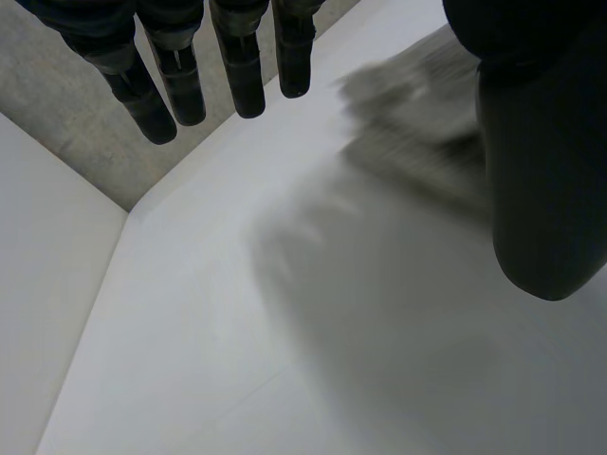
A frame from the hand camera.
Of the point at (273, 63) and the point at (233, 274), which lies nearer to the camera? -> Depth-wise, of the point at (273, 63) and the point at (233, 274), the nearer is the point at (233, 274).
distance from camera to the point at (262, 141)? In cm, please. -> From the viewpoint of this photo, the point at (262, 141) is 38.6 centimeters away.
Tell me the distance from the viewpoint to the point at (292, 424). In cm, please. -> Looking through the camera, the point at (292, 424) is about 13.2 centimeters away.
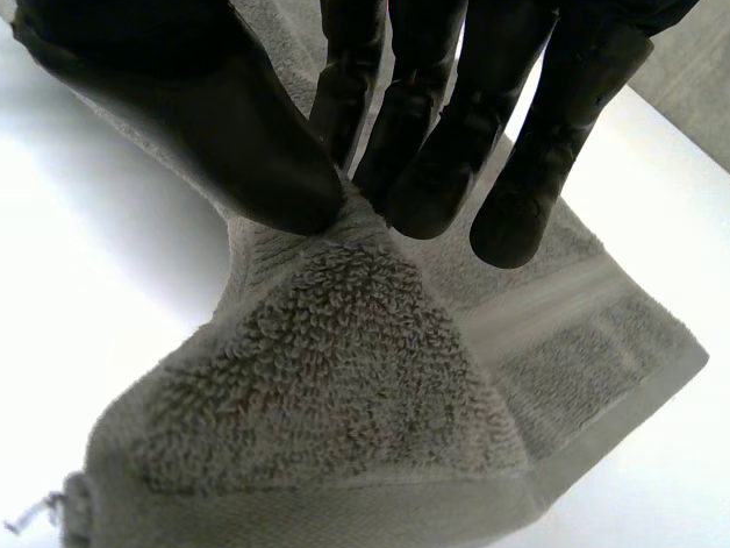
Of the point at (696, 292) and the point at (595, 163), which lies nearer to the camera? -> Depth-wise, of the point at (696, 292) and the point at (595, 163), the nearer is the point at (696, 292).
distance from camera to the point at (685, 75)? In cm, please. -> From the viewpoint of this photo, the point at (685, 75) is 59.7 centimeters away.
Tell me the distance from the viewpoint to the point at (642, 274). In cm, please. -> Looking through the camera, the point at (642, 274) is about 40.5 centimeters away.
